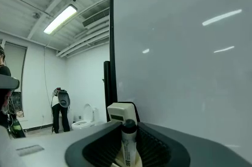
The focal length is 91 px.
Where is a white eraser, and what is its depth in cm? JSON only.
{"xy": [121, 111], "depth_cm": 16.6}
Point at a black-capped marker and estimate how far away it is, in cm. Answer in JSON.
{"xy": [128, 141], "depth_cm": 9.6}
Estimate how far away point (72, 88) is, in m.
2.93
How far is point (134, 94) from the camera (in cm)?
21.1
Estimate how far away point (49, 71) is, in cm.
261.2
